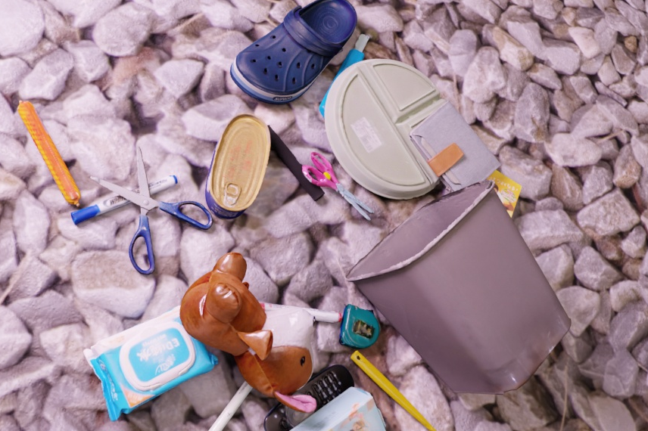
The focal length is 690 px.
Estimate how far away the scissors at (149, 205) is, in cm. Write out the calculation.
Opposite edges: (137, 147), (203, 230)
Physical size parallel to the image plane ≈ 13.8 cm
Size in pixels = √((203 - 137)² + (230 - 147)²) = 106 px
Distance = focal length × physical size / size in pixels = 690 × 13.8 / 106 = 89.8 cm
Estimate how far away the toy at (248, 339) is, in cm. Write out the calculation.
Opposite edges: (182, 298), (309, 410)
Physical size parallel to the image plane ≈ 20.3 cm
Size in pixels = √((309 - 182)² + (410 - 298)²) = 169 px
Distance = focal length × physical size / size in pixels = 690 × 20.3 / 169 = 82.9 cm
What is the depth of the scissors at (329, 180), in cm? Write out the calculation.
Opposite edges: (310, 157), (371, 218)
Physical size parallel to the image plane ≈ 12.9 cm
Size in pixels = √((371 - 310)² + (218 - 157)²) = 86 px
Distance = focal length × physical size / size in pixels = 690 × 12.9 / 86 = 103.5 cm
